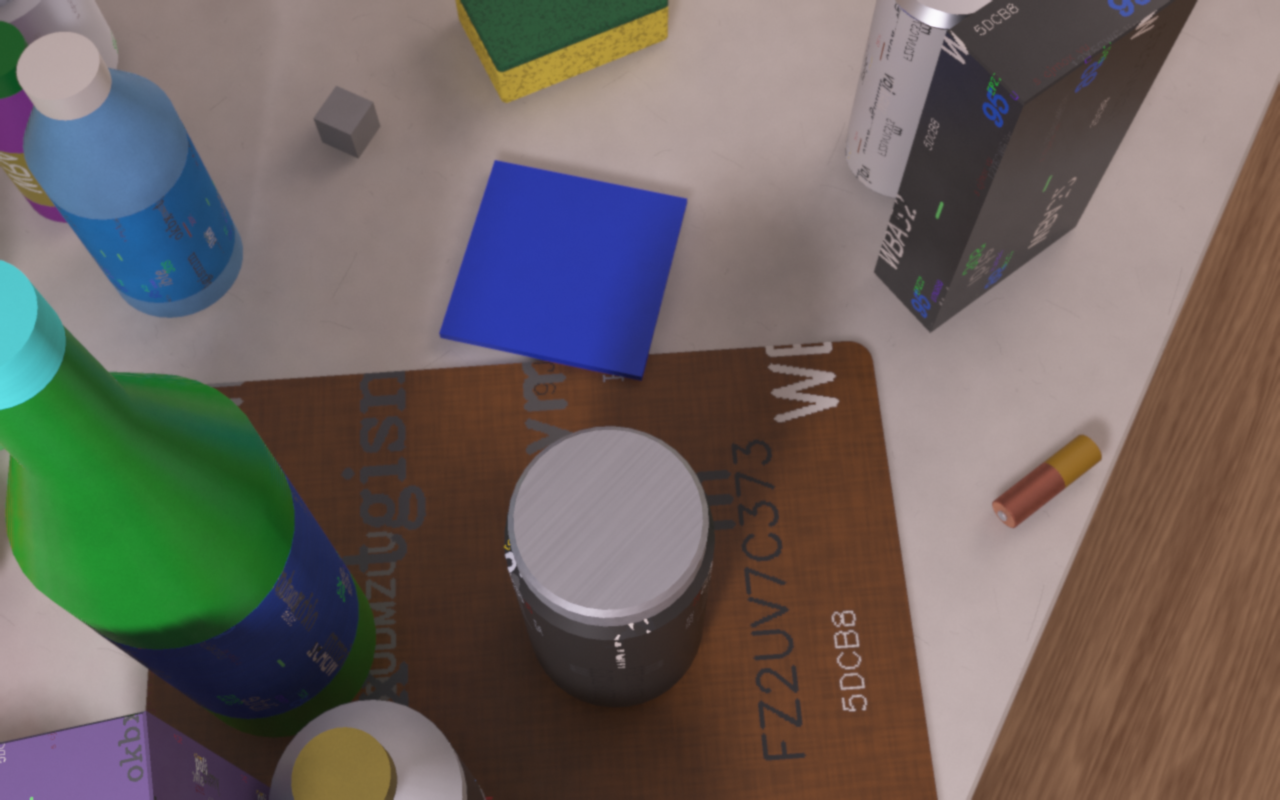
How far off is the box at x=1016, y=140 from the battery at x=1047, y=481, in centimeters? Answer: 16.2cm
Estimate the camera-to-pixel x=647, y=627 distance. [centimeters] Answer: 47.8cm
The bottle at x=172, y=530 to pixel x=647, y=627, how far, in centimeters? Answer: 15.8cm
